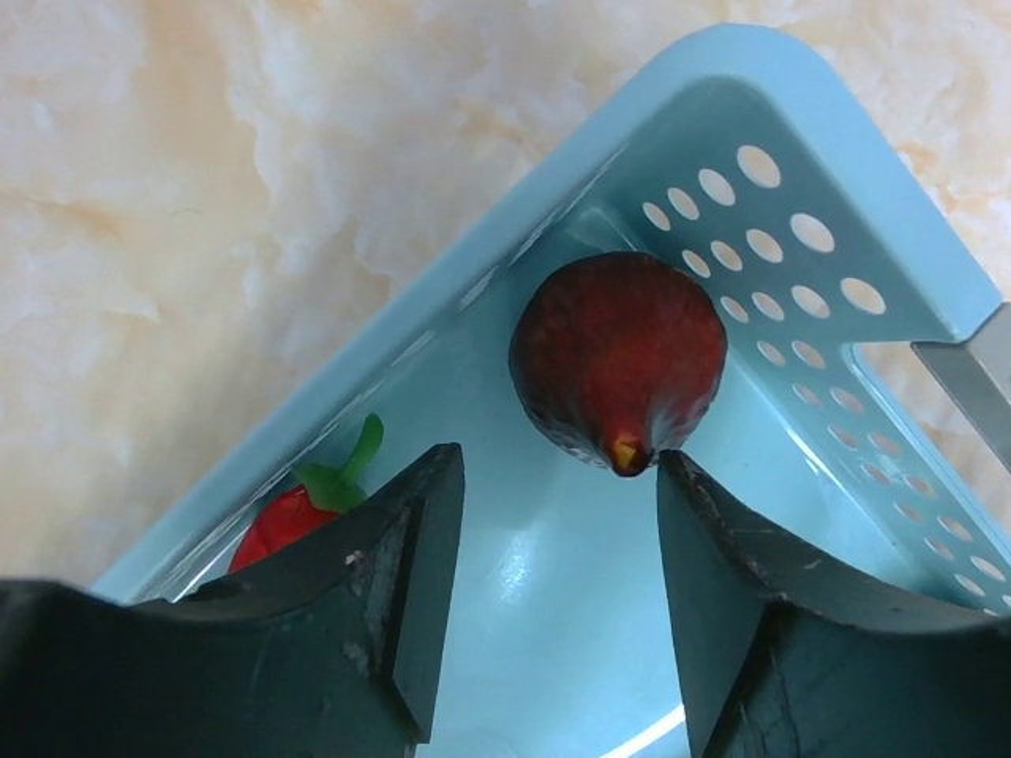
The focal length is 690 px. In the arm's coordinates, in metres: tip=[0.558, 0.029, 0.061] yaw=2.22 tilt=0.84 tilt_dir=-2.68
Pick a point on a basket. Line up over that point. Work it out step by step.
Basket: at (732, 172)
Where the gripper would land: (529, 446)
Gap right in the image ~ 0.025 m
Gap up in the image ~ 0.058 m
Image right, in the arm's axes = (cos(yaw), sin(yaw)) = (cos(2.22), sin(2.22)) = (-0.605, 0.797)
Image up, in the arm's axes = (-sin(yaw), cos(yaw)) = (-0.797, -0.605)
Move = gap right * image right + gap up * image up = 0.025 * (-0.605, 0.797) + 0.058 * (-0.797, -0.605) = (-0.061, -0.015) m
Goal = tip + move = (0.558, 0.029) + (-0.061, -0.015) = (0.497, 0.014) m
Length of the move = sqrt((-0.061)**2 + (-0.015)**2) = 0.063 m
Lined up already (within 0.02 m)? 0.063 >= 0.02, so no
